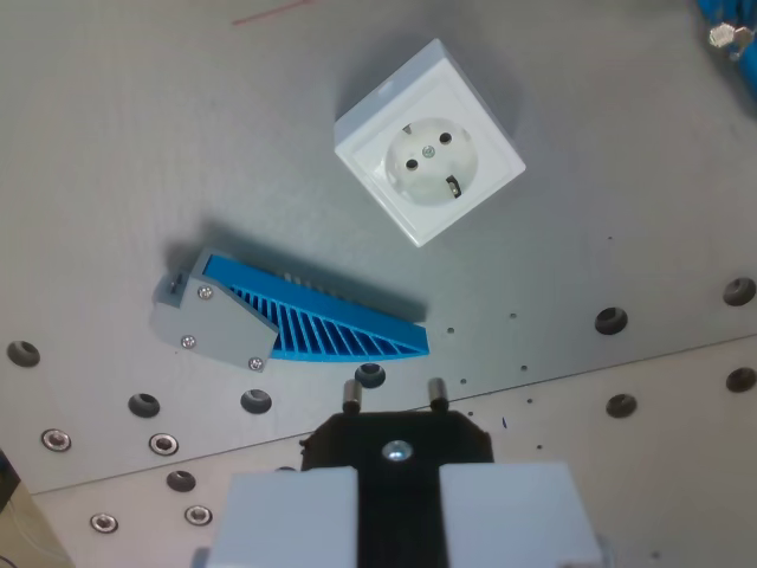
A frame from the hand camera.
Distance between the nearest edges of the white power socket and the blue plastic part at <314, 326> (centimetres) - 6 centimetres
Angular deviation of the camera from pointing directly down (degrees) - 27 degrees
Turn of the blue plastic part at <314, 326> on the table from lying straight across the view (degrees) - 23 degrees
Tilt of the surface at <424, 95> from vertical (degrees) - 74 degrees
